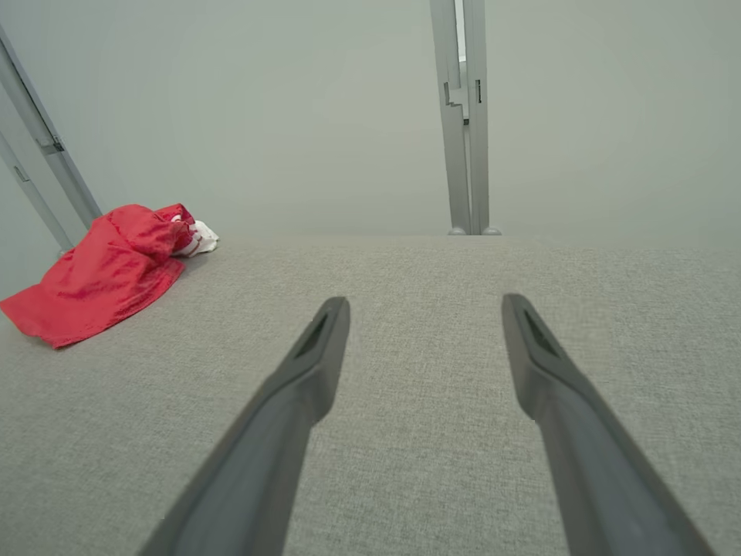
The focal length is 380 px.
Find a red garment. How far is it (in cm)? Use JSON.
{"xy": [107, 279], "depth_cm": 38.5}
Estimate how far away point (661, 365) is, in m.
0.239
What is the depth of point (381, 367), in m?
0.268
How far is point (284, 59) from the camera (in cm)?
66.9
